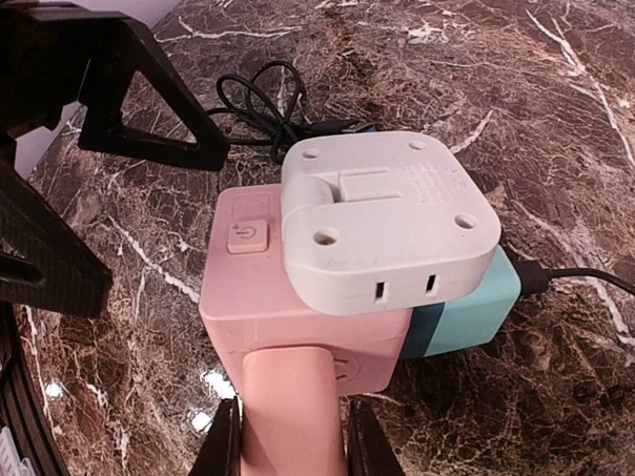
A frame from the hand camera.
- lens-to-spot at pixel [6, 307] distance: 30.1 centimetres.
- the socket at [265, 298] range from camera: 9.0 centimetres.
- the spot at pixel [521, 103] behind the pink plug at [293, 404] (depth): 11.2 centimetres.
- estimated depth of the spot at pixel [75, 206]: 31.7 centimetres.
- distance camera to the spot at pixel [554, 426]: 12.8 centimetres.
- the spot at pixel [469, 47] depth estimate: 22.3 centimetres.
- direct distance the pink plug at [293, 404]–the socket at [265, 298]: 2.8 centimetres.
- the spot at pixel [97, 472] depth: 19.6 centimetres.
